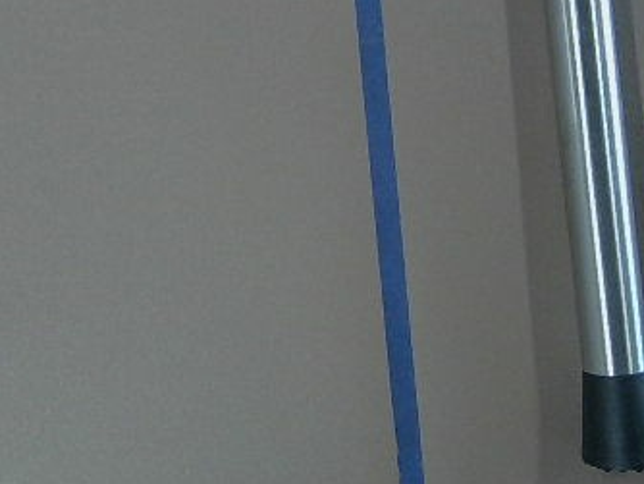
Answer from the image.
Operator: So is pixel column 172, row 413 further from the camera than 7 inches, would you say?
(A) No
(B) Yes
Robot: B
Operator: Tell me the distance from the viewpoint to the muddler at column 602, row 184.
(A) 12.8 inches
(B) 2.7 inches
(C) 4.6 inches
(D) 7.6 inches
Robot: A
Operator: What's the camera's distance to pixel column 394, row 299?
(A) 3.6 inches
(B) 26.8 inches
(C) 13.8 inches
(D) 7.1 inches
Robot: C
